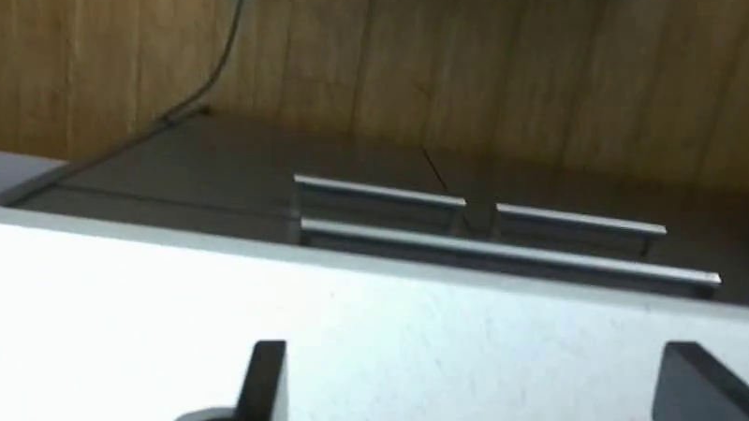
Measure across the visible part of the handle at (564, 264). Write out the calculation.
Real size ≈ 40.1 cm
Opposite edges: (299, 229), (720, 285)
Size in pixels = sqrt((720 - 299)^2 + (285 - 229)^2) = 425 px
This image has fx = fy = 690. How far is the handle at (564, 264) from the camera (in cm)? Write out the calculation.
Depth = focal length * real size / size in pixels = 690 * 40.1 / 425 = 65.1 cm
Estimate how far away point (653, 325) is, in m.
0.466
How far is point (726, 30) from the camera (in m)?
1.564
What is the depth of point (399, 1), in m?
1.531
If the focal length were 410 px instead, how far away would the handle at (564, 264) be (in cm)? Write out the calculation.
Depth = focal length * real size / size in pixels = 410 * 40.1 / 425 = 38.7 cm
